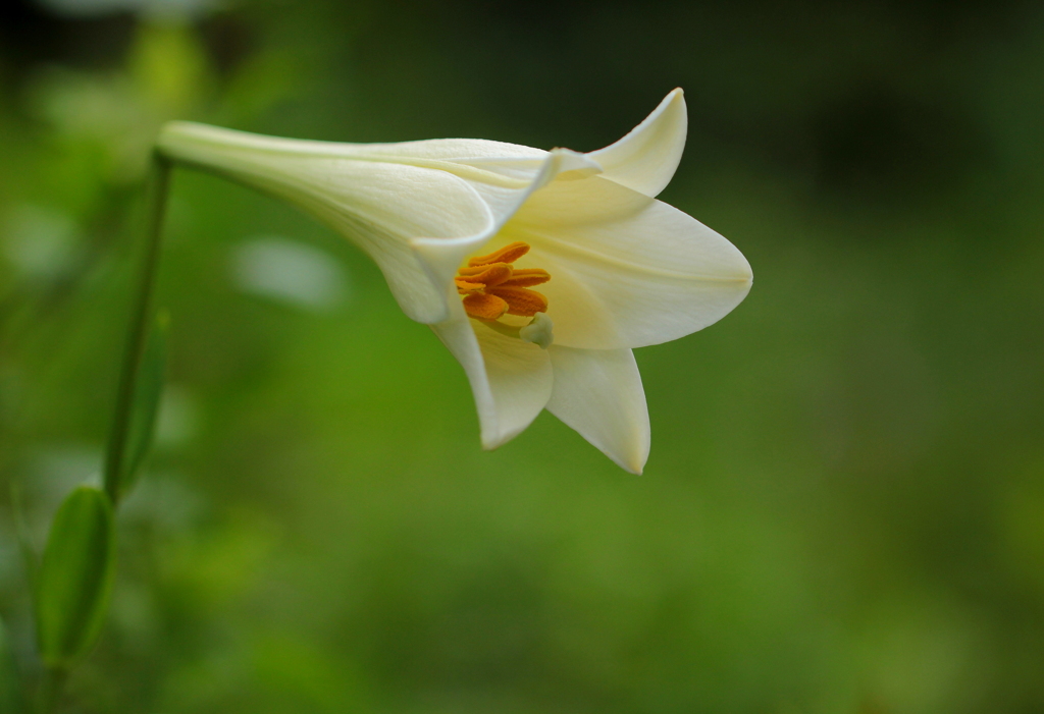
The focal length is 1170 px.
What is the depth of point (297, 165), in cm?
28.2
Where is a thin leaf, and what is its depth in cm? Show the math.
Position in the image: (141, 412)
Edges: (118, 499), (166, 314)
Size in pixels = √((166 − 118)² + (499 − 314)²) = 191 px
True size ≈ 5.1 cm
Depth = focal length × true size / size in pixels = 1170 × 5.1 / 191 = 31.2 cm
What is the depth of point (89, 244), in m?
0.409
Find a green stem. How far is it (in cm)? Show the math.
Position in the image: (137, 325)
Edges: (112, 500), (162, 157)
Size in pixels = √((162 − 112)² + (500 − 157)²) = 347 px
True size ≈ 8.6 cm
Depth = focal length × true size / size in pixels = 1170 × 8.6 / 347 = 29.0 cm
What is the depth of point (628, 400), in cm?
28.0
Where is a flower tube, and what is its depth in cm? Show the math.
Position in the image: (517, 257)
Edges: (170, 123), (700, 327)
Size in pixels = √((700 − 170)² + (327 − 123)²) = 568 px
True size ≈ 13.6 cm
Depth = focal length × true size / size in pixels = 1170 × 13.6 / 568 = 28.0 cm
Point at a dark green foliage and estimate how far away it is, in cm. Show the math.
Position in the image: (75, 578)
Edges: (58, 667), (90, 488)
Size in pixels = √((90 − 58)² + (667 − 488)²) = 182 px
True size ≈ 4.5 cm
Depth = focal length × true size / size in pixels = 1170 × 4.5 / 182 = 28.9 cm
